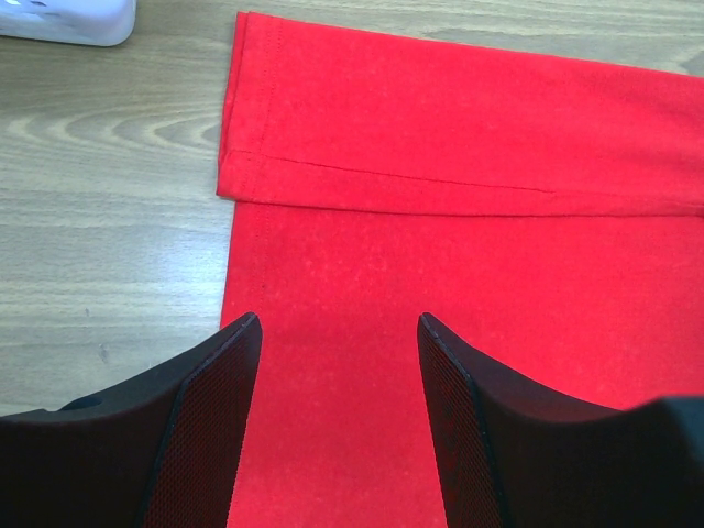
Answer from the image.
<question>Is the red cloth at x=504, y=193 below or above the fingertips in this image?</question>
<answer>Above</answer>
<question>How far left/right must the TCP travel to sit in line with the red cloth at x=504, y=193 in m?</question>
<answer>0.102 metres to the right</answer>
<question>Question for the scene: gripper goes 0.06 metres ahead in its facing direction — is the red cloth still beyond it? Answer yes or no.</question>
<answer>Yes</answer>
